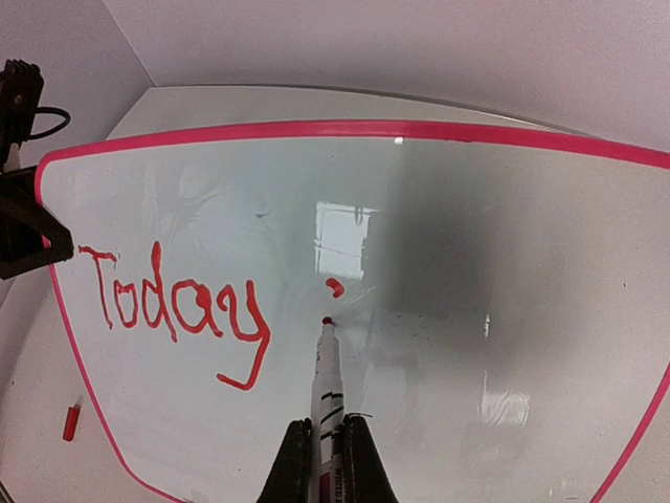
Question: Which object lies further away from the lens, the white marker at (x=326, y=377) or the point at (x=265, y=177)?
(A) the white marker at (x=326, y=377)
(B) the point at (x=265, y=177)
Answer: (B)

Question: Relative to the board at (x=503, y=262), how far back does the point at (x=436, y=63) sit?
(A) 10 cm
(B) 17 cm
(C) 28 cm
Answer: (C)

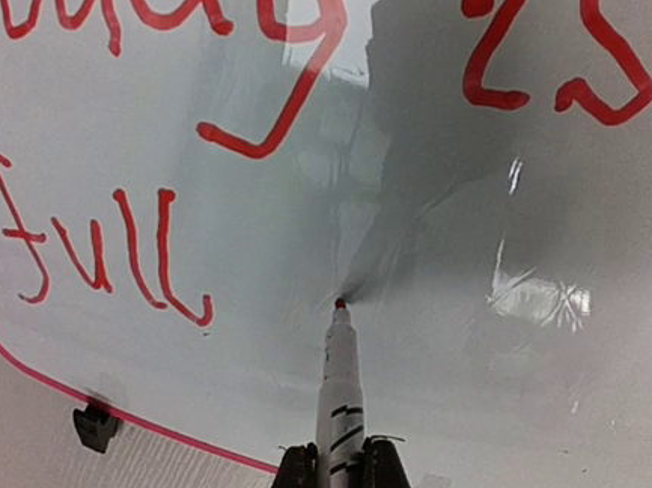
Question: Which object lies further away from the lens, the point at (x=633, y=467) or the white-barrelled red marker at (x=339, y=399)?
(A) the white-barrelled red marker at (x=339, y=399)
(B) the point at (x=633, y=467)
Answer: (B)

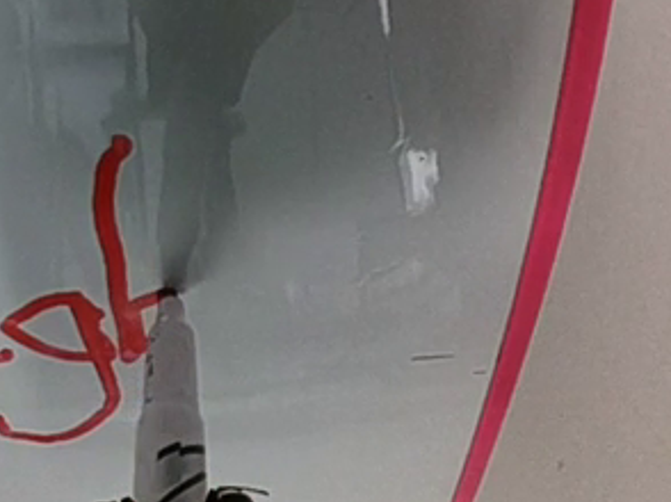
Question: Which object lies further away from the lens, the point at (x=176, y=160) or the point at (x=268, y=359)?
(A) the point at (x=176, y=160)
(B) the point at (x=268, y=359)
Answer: (B)

